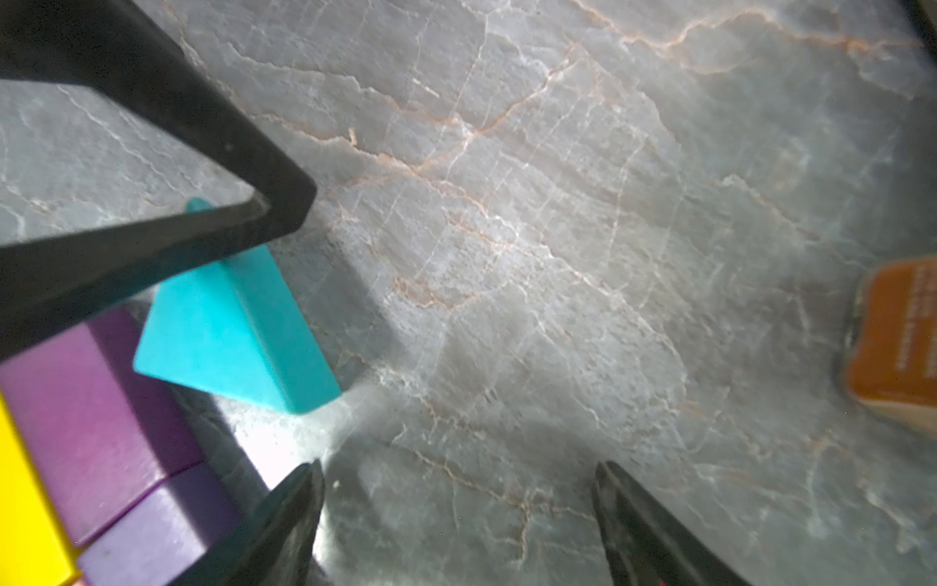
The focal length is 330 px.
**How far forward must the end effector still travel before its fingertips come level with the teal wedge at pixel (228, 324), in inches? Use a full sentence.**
In the gripper's forward direction, the gap from the tips to the teal wedge at pixel (228, 324) measures 0.4 in.

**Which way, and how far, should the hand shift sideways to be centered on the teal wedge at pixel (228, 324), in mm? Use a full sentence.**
To line the gripper up with the teal wedge at pixel (228, 324), it needs to move 61 mm to the left.

